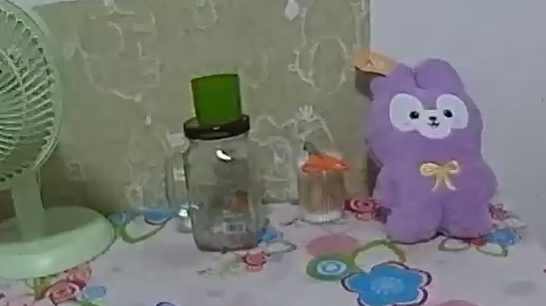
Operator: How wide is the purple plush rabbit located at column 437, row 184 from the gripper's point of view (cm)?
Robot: around 12.0cm
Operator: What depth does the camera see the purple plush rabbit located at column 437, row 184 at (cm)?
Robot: around 63.7cm
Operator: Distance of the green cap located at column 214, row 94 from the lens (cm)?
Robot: around 62.7cm
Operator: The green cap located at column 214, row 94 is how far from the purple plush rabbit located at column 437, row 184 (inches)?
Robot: around 9.9in
